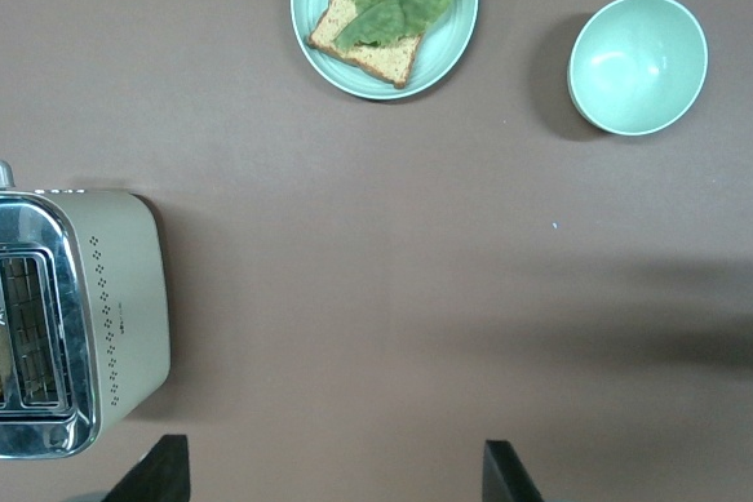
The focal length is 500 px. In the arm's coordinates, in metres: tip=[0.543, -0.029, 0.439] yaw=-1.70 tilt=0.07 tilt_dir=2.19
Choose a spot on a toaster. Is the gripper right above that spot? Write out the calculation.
Toaster: at (67, 262)
Spot straight below the gripper: (378, 280)
Error right in the image ≈ -0.266 m
Error up in the image ≈ 0.044 m
Image right, in the arm's axes = (cos(yaw), sin(yaw)) = (cos(-1.70), sin(-1.70)) = (-0.129, -0.992)
Image up, in the arm's axes = (-sin(yaw), cos(yaw)) = (0.992, -0.129)
Move = error right * image right + error up * image up = -0.266 * (-0.129, -0.992) + 0.044 * (0.992, -0.129) = (0.078, 0.258) m
Target = tip + move = (0.543, -0.029) + (0.078, 0.258) = (0.621, 0.229) m
Length of the move = sqrt(0.078^2 + 0.258^2) = 0.270 m
Lined up (within 0.02 m)? 0.270 >= 0.02, so no
